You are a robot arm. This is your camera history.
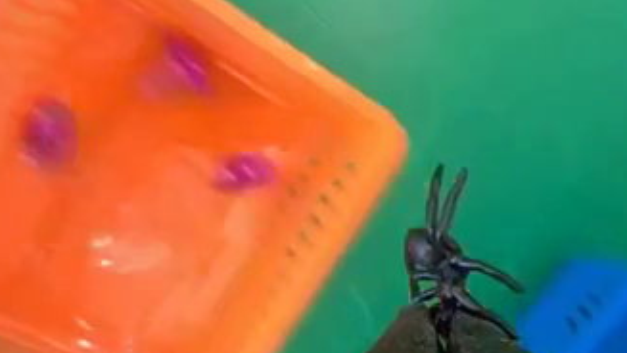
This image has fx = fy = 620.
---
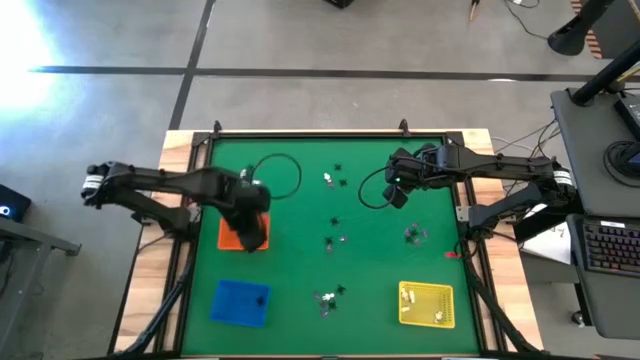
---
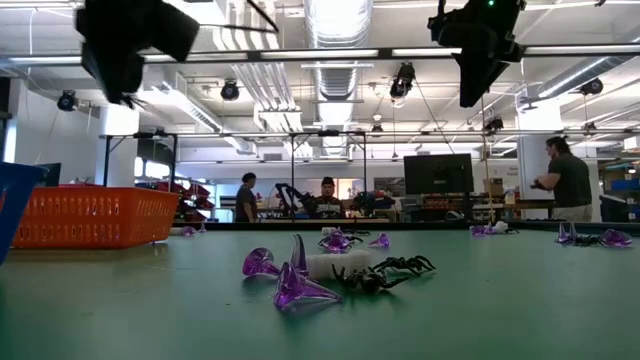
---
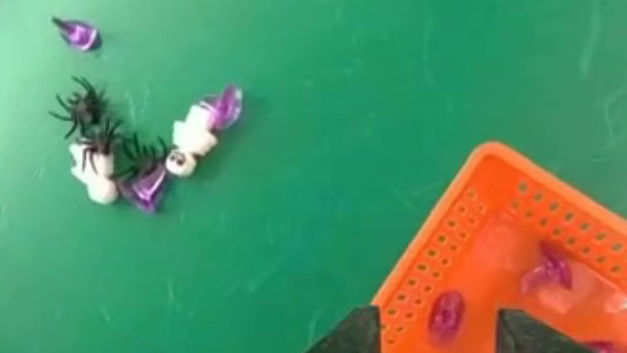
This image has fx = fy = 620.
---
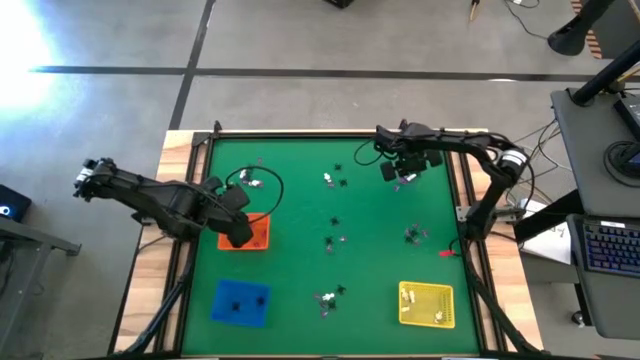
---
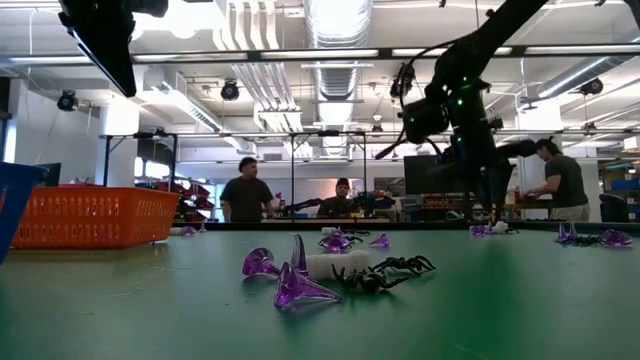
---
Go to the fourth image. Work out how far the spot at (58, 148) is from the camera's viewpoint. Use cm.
35.3 centimetres

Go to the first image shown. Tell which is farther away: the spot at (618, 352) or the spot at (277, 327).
the spot at (618, 352)

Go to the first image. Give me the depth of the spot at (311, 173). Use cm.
22.9 centimetres

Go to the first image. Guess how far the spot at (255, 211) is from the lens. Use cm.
24.1 centimetres

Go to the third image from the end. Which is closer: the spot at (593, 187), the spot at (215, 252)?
the spot at (593, 187)

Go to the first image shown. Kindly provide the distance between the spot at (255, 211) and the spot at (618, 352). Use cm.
19.1 centimetres

